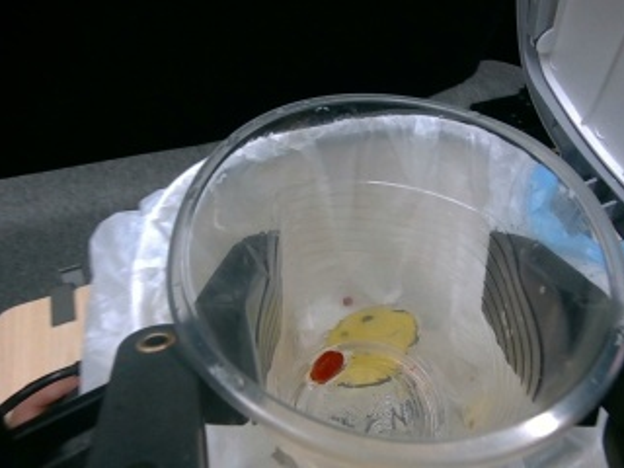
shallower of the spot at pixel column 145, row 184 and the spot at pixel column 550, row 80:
the spot at pixel column 550, row 80
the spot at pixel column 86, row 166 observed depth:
1405 millimetres
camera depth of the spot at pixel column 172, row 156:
1421 millimetres
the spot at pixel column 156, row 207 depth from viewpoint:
193 millimetres
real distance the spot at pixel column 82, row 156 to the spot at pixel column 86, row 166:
250 millimetres
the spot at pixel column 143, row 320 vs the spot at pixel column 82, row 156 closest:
the spot at pixel column 143, row 320
